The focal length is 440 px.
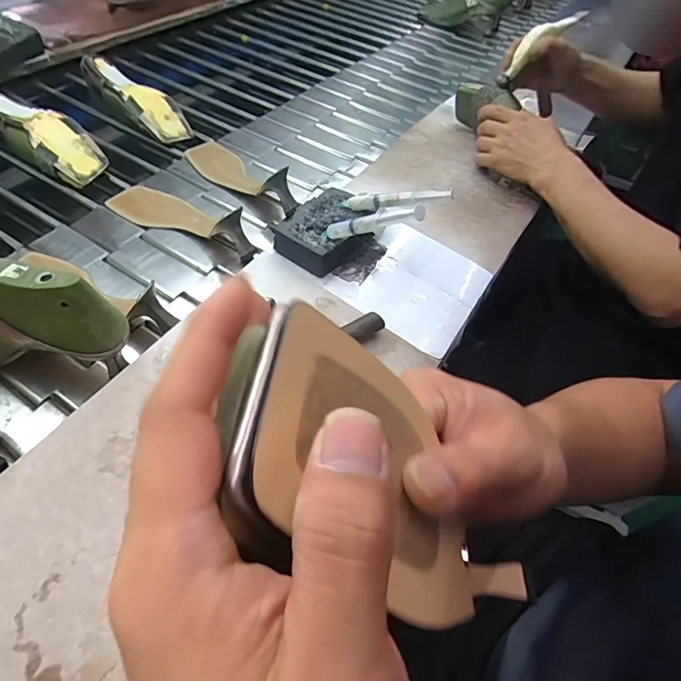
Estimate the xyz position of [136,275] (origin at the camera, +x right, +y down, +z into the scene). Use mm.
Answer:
(-273, -84, 568)

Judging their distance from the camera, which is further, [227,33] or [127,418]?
[227,33]

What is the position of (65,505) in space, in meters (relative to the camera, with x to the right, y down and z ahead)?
(-0.217, 0.130, 0.323)

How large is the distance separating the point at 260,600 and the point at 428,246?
1.782ft

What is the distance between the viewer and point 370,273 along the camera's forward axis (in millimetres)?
539

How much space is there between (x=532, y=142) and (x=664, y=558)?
0.560 m

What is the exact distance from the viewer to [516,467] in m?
0.182

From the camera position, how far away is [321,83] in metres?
1.037

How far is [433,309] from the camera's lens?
519 mm

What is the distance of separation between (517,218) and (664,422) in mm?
400

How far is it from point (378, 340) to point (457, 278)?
0.156 metres

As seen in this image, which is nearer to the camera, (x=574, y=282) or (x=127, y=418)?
(x=127, y=418)

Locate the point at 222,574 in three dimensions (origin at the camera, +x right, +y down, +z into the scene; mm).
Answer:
(-27, 54, 97)

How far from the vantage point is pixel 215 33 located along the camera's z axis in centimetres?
116.9

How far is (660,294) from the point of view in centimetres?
54.2

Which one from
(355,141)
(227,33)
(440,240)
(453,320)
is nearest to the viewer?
(453,320)

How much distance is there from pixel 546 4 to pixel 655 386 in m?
1.813

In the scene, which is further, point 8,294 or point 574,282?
point 574,282

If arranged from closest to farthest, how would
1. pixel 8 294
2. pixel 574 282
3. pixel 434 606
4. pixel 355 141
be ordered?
pixel 434 606 → pixel 8 294 → pixel 574 282 → pixel 355 141

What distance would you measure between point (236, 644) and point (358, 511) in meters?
0.038

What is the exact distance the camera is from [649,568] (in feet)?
0.967

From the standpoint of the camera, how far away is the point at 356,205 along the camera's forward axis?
56.0 centimetres

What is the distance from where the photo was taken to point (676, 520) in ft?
0.978
